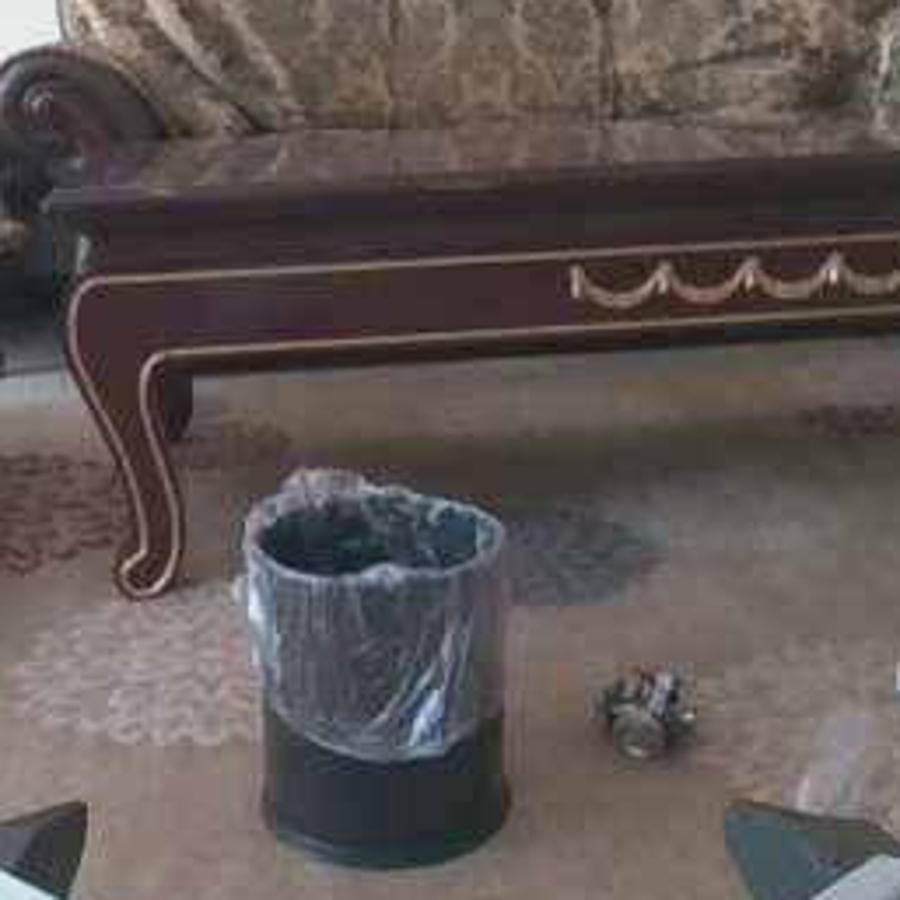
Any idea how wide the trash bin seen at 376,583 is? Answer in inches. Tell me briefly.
Measured across, the trash bin seen at 376,583 comes to 7.9 inches.
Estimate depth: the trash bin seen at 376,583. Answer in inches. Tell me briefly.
The trash bin seen at 376,583 appears at a camera distance of 42.7 inches.
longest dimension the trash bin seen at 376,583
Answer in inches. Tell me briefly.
The estimate for the length of the trash bin seen at 376,583 is 13.6 inches.
